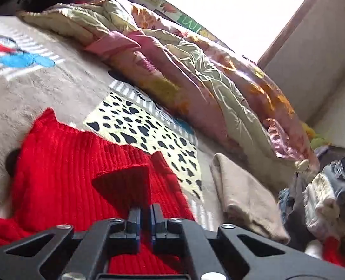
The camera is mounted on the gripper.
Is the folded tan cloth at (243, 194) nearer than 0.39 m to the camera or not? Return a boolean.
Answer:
False
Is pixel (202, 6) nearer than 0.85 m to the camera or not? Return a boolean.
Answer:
False
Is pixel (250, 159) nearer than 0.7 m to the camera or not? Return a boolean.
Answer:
False
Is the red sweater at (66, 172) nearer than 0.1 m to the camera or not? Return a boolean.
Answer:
False
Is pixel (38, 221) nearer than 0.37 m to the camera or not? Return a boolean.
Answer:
True
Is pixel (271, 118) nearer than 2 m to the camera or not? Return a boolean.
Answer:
True
